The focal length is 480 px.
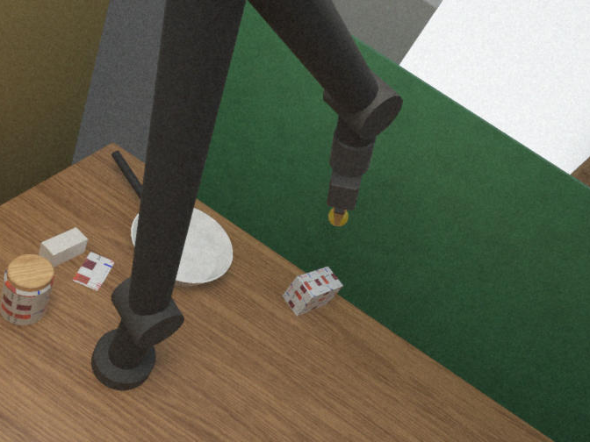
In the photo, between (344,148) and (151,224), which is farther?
(344,148)

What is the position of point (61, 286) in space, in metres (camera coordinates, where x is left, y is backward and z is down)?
(0.452, -0.909, 0.127)

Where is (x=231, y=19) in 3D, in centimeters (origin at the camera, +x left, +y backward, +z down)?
(5.1, -38.4, -16.1)

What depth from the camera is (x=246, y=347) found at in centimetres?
101.8

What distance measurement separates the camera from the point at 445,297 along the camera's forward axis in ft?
5.032

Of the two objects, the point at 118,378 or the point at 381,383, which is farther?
the point at 381,383

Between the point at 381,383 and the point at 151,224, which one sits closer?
the point at 151,224

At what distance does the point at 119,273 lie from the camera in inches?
39.14

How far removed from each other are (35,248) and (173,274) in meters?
0.452

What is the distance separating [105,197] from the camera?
1123mm

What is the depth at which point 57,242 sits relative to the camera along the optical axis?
920mm

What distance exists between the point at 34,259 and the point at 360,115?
0.585 m

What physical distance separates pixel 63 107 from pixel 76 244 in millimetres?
431

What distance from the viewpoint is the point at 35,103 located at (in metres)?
1.063

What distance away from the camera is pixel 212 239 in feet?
3.853

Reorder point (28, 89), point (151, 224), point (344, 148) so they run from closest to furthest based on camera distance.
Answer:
point (151, 224), point (344, 148), point (28, 89)

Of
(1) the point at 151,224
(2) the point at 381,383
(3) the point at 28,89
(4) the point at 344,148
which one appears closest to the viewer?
(1) the point at 151,224

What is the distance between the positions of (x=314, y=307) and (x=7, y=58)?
2.787 feet

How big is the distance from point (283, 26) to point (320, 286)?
0.768 m

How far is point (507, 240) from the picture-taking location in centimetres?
137.7

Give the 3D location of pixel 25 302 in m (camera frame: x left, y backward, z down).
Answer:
(0.447, -0.774, 0.136)

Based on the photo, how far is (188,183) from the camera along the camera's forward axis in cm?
51.6

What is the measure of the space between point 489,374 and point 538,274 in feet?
1.377
